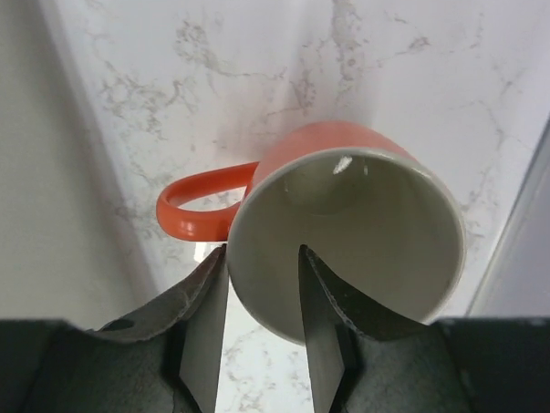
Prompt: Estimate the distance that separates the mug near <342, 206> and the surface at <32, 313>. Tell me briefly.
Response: Approximately 7.8 inches.

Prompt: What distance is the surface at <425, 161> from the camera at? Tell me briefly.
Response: 9.4 inches from the camera.

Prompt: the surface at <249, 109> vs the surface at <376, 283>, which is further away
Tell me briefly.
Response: The surface at <249, 109>, I'd say.

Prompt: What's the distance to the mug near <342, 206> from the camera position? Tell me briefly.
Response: The mug near <342, 206> sits about 8.8 inches away.

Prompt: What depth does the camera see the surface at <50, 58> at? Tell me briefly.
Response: Around 6.7 inches.

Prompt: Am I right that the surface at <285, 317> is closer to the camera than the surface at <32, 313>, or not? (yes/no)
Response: yes

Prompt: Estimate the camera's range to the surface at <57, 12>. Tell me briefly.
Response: Around 6.5 inches.

